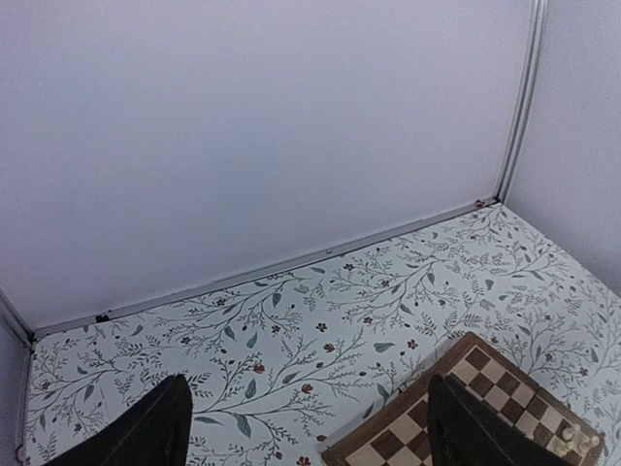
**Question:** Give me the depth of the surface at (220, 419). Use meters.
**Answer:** 0.37 meters

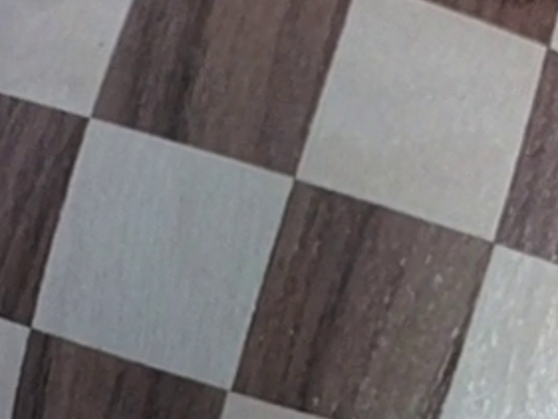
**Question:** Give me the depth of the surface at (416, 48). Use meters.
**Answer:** 0.09 meters

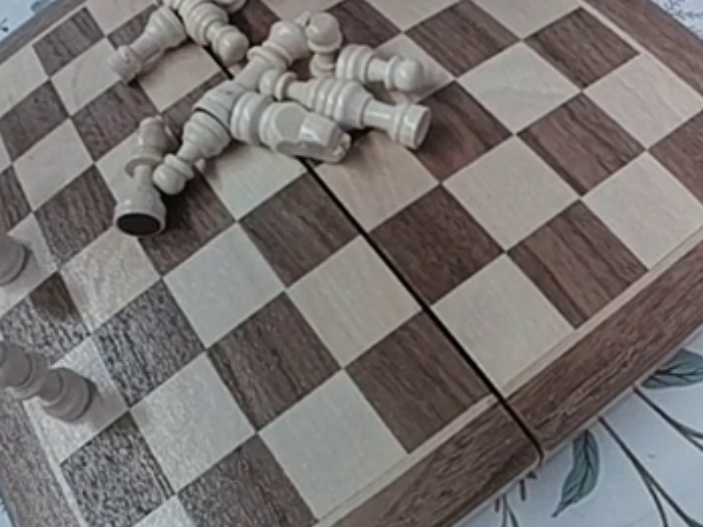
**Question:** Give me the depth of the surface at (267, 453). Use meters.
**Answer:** 0.18 meters

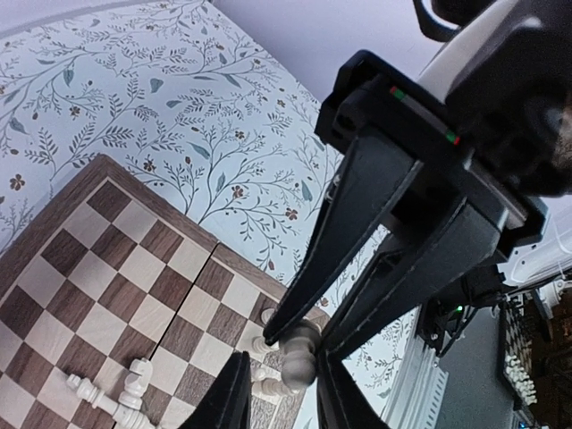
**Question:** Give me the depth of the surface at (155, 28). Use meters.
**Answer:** 0.40 meters

